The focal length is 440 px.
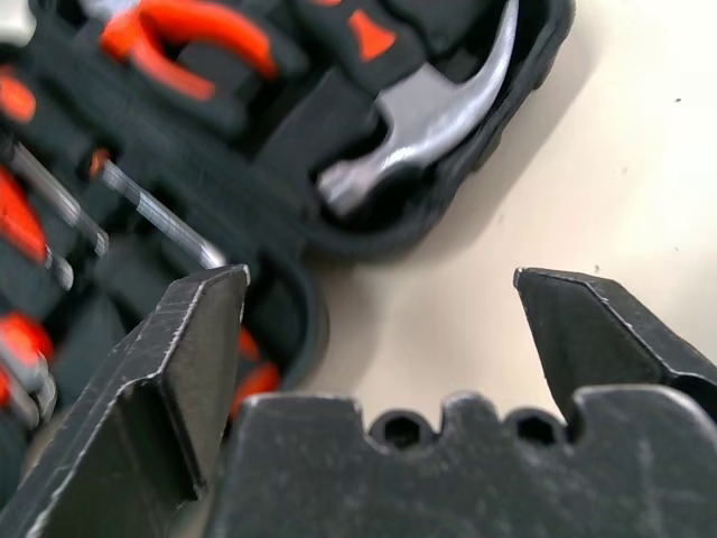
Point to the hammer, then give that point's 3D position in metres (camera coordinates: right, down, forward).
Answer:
(415,135), at (0.024, -0.050, 0.168)

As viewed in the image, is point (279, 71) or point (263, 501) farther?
point (279, 71)

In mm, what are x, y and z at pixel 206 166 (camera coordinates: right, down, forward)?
(-58, -40, 176)

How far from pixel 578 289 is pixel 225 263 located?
0.408ft

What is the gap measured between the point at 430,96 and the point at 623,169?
3.14 inches

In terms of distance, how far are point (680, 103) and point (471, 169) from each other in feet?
0.28

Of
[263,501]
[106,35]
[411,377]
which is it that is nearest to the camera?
[263,501]

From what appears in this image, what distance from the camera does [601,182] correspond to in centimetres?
17.0

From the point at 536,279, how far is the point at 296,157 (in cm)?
10.8

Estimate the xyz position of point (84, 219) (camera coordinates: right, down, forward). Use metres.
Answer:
(-0.113, -0.020, 0.185)

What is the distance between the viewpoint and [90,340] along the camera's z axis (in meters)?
0.17

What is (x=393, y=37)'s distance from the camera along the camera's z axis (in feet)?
0.58

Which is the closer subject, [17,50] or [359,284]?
[359,284]

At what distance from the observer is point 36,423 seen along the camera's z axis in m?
0.17

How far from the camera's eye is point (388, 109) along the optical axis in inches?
6.83

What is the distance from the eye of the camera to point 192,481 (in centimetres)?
6.6

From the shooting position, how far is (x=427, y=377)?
0.523ft

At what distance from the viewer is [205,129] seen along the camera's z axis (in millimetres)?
186
